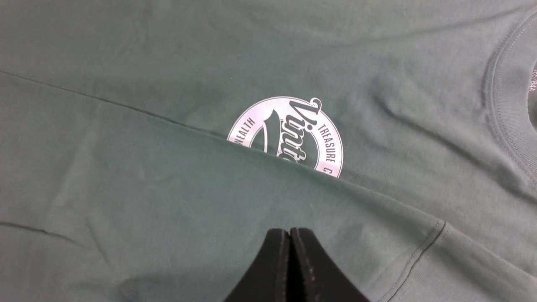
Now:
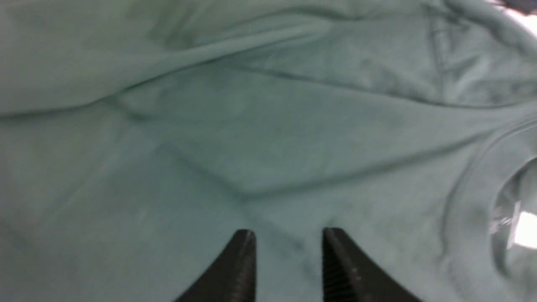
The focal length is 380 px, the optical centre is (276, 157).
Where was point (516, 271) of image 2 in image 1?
out of view
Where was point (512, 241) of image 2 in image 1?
out of view
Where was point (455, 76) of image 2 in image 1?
out of view
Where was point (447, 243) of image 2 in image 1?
[485, 99]
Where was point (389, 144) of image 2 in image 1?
[433, 12]
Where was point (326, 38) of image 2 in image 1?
out of view
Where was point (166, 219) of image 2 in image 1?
[222, 77]
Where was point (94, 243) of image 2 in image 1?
[158, 96]
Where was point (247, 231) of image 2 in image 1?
on the gripper
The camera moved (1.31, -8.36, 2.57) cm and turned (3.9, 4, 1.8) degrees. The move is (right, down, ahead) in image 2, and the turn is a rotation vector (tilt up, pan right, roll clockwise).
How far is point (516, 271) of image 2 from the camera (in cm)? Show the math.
Match in image 1: out of view, so can't triangulate
Depth ≈ 24.7 cm
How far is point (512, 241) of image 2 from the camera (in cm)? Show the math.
Match in image 1: out of view, so can't triangulate
Depth ≈ 25.3 cm
